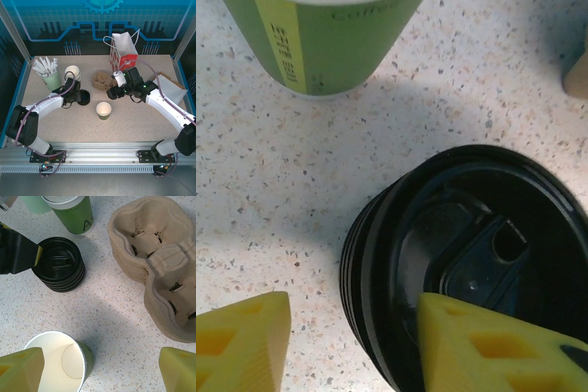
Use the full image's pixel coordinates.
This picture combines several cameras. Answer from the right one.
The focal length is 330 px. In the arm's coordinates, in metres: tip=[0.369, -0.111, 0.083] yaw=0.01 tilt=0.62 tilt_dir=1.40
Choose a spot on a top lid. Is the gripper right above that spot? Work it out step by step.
Top lid: pixel (501, 256)
Going straight down, the gripper lands at: (352, 309)
Error right in the image ≈ 0.059 m
Error up in the image ≈ 0.013 m
Image right, in the arm's axes = (cos(yaw), sin(yaw)) = (cos(0.01), sin(0.01)) = (1.000, 0.010)
Image up, in the arm's axes = (-sin(yaw), cos(yaw)) = (-0.010, 1.000)
Move = error right × image right + error up × image up = 0.059 × (1.000, 0.010) + 0.013 × (-0.010, 1.000) = (0.059, 0.014) m
Goal = tip + move = (0.369, -0.111) + (0.059, 0.014) = (0.428, -0.097) m
Length of the move = √(0.059² + 0.014²) = 0.061 m
Lined up (within 0.02 m)? 0.061 ≥ 0.02, so no
